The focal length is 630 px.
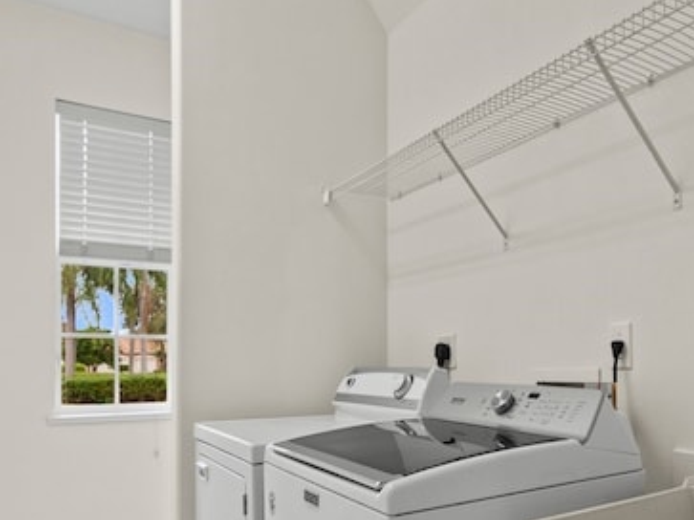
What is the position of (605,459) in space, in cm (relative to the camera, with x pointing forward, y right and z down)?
(130, 57, 44)

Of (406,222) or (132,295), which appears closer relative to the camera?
(406,222)

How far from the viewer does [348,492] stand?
3.88 feet

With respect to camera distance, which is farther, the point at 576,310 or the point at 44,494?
the point at 44,494

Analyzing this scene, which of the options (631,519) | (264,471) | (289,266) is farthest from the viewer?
(289,266)

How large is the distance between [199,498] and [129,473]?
1.59 metres

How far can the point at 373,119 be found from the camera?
9.29 feet

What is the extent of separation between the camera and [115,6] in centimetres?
358

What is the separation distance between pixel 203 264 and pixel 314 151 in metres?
0.67

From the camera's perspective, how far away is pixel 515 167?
2.01 m

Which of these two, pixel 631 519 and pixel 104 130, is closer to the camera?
pixel 631 519

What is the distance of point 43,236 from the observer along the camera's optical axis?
3.46 meters

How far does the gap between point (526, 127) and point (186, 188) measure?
1240 millimetres

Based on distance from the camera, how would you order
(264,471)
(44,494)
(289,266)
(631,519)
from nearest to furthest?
(631,519) < (264,471) < (289,266) < (44,494)

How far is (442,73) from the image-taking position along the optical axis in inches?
97.1

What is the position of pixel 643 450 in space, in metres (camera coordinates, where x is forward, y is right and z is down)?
(1.48, 0.76, 0.48)

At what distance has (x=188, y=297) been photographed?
237cm

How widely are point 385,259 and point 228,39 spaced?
3.42ft

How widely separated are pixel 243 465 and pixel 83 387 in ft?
7.25

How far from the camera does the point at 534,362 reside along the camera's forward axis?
185 centimetres

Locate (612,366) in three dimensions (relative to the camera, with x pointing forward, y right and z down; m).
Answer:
(1.58, 0.71, 0.28)

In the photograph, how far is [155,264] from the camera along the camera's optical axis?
3795mm

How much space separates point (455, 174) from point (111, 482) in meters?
2.50
